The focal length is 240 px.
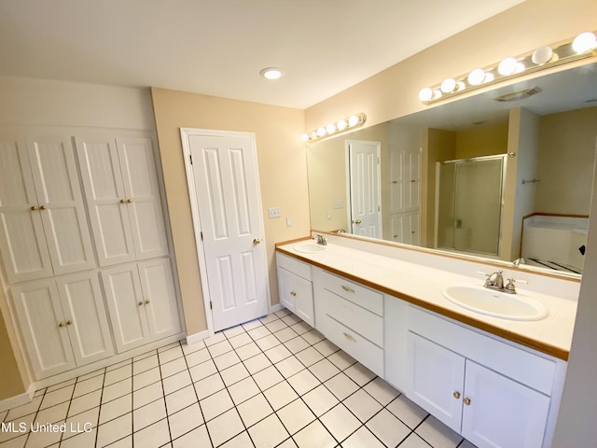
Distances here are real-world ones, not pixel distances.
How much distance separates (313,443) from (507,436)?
0.94 metres

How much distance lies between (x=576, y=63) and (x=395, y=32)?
0.88 m

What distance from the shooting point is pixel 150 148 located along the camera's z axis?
6.85 ft

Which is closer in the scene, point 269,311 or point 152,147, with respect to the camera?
point 152,147

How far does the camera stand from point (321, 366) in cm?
191

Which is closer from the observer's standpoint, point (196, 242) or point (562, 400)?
point (562, 400)

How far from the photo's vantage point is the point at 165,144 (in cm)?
204

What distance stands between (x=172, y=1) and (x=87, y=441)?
2.47 m

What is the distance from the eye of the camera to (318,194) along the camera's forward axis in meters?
2.79

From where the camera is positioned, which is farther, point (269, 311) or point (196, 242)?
point (269, 311)

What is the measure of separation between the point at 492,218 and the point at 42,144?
10.4 feet

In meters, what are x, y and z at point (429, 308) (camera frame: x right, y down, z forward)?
(0.69, 0.44, 1.25)

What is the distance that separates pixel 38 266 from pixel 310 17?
253 centimetres

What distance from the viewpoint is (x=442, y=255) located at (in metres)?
1.69

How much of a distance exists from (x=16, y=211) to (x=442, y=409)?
3.05 meters

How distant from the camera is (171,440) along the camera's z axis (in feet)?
4.61

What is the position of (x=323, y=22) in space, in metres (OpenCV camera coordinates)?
(0.14, -1.11, 1.31)

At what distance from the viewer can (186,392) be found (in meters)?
1.75

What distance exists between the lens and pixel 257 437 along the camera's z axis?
139 cm

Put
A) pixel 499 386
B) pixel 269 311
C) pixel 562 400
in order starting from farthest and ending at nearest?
pixel 269 311
pixel 499 386
pixel 562 400

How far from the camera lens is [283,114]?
2619mm

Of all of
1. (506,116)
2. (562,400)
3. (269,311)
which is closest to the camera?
(562,400)

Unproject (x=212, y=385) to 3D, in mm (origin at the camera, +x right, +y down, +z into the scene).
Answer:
(-650, 1219, 1789)
